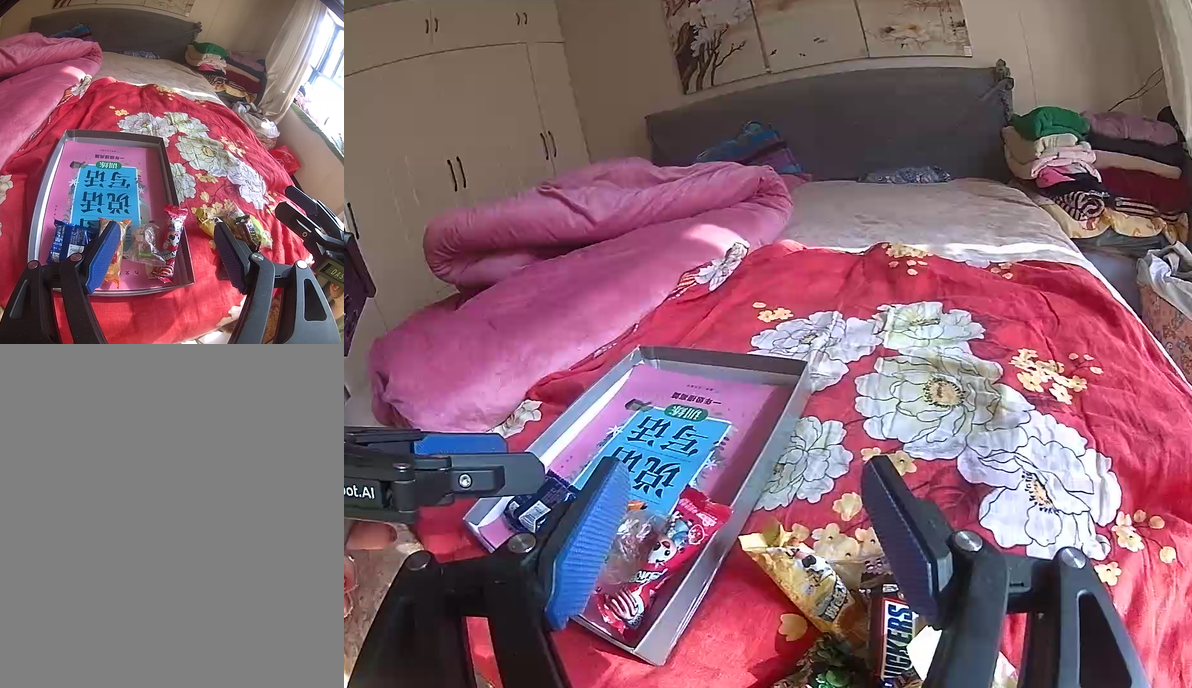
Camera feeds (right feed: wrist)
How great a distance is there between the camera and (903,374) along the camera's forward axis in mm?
390

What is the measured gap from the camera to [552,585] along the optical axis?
0.062 metres

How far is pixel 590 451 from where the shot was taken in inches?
14.22

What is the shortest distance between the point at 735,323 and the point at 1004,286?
0.417 meters

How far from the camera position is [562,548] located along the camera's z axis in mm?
72

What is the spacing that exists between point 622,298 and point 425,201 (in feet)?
6.822

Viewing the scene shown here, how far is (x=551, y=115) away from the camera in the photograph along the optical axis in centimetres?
222.8

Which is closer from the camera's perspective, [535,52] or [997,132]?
[997,132]

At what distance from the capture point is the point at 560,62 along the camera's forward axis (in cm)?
215.0

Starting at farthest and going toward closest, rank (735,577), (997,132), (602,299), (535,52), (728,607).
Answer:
(535,52)
(997,132)
(602,299)
(735,577)
(728,607)

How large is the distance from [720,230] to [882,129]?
1.430 meters

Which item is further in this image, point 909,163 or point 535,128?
point 535,128

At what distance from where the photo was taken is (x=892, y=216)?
3.436ft

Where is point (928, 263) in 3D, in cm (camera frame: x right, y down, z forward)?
(27.2, -13.9, 61.9)

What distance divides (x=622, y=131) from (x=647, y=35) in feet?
2.477

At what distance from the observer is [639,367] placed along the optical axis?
0.469 metres

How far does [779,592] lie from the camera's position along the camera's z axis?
21.5 cm

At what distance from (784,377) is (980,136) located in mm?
1899

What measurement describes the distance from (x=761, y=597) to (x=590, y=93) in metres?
3.261

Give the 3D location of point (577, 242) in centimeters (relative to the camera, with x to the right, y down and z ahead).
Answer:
(-42.9, -23.7, 80.0)

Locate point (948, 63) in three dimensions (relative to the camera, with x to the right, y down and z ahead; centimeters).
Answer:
(100.1, -153.3, 156.8)

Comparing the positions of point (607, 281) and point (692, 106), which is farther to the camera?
point (692, 106)

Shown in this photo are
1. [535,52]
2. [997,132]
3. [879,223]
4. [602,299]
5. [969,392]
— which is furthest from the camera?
[535,52]
